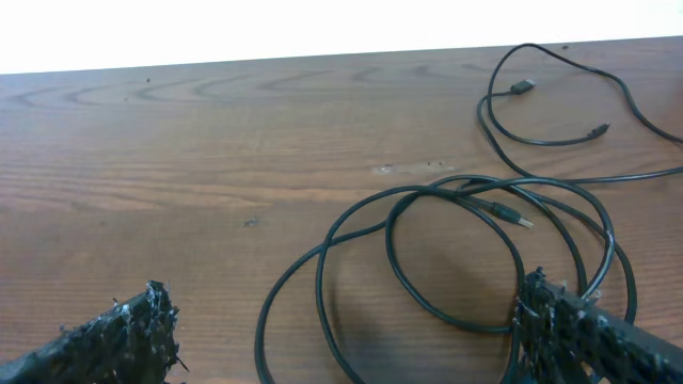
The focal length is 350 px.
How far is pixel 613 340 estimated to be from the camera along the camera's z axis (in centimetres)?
6.3

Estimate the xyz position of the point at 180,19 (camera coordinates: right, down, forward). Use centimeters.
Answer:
(-24.5, -26.6, 53.5)

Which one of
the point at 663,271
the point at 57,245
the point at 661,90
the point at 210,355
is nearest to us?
the point at 210,355

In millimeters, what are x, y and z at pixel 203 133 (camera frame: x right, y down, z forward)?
(-166, -69, 424)

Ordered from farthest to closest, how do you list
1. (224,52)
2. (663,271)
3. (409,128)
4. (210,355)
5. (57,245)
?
(224,52), (409,128), (57,245), (663,271), (210,355)

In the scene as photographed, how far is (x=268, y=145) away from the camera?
0.399m

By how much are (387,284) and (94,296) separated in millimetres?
228

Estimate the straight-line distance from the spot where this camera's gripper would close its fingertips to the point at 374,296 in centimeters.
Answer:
16.6

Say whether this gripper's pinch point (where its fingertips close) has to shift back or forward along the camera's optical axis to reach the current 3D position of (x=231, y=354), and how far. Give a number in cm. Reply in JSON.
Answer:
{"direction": "forward", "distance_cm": 13.4}

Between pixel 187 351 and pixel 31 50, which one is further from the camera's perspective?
pixel 31 50

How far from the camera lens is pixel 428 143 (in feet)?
1.251

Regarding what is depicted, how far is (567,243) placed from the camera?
27.5 centimetres

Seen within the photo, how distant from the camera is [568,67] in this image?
0.492m

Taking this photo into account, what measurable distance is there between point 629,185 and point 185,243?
40.7 cm

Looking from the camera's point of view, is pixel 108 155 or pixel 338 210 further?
pixel 108 155

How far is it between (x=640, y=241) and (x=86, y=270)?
0.451 metres

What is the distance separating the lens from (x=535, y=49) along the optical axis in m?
0.538

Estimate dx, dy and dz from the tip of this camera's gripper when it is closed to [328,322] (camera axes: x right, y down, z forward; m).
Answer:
(-0.007, 0.056, 0.144)

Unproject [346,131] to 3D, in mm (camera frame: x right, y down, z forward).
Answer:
(9, -69, 409)

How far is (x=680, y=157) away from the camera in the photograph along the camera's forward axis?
34.0 centimetres

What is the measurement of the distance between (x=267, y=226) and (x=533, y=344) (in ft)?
0.812

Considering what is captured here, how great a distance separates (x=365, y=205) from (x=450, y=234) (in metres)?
0.079

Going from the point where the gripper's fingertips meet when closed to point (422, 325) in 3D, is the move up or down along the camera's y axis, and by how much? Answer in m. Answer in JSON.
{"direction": "down", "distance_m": 0.057}

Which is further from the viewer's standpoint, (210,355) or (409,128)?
(409,128)

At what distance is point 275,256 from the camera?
0.284m

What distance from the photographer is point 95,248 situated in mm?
304

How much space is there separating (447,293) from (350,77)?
1.175 ft
